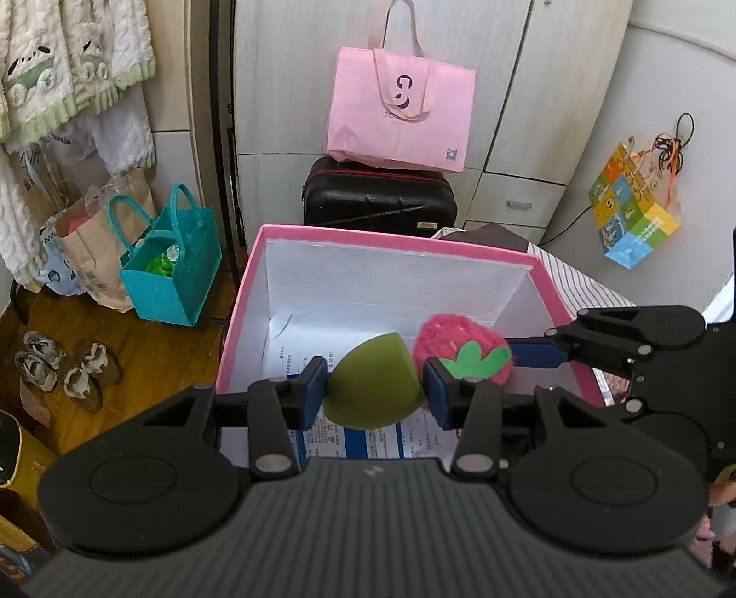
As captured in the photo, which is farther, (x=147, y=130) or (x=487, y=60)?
(x=147, y=130)

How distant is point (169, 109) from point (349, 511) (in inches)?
42.35

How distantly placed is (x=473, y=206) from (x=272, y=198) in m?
0.615

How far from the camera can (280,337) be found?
0.272m

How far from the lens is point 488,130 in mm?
843

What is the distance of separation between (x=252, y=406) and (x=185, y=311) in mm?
786

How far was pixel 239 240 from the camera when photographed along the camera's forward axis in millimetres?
1036

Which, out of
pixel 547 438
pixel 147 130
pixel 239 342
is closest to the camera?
pixel 547 438

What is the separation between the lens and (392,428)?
22.3 centimetres

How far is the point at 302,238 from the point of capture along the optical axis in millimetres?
217

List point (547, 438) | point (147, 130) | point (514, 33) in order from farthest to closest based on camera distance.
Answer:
point (147, 130) → point (514, 33) → point (547, 438)

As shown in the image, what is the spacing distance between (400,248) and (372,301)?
54 mm

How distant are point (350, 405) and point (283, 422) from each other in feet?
0.228

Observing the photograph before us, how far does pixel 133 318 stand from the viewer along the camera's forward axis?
38.74 inches

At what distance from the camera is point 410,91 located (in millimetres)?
662

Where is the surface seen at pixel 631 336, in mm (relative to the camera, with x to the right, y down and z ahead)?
(140, 28, 144)

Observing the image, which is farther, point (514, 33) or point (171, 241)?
point (171, 241)

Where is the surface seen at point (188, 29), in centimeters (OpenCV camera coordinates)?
(-48.1, -67.4, 62.0)

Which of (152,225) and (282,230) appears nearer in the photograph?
(282,230)

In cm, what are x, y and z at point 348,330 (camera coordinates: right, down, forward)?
(-1.8, 3.9, 28.4)

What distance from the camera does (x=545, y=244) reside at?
3.922 feet

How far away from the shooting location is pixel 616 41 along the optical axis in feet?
1.987

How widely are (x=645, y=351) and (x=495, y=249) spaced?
130mm
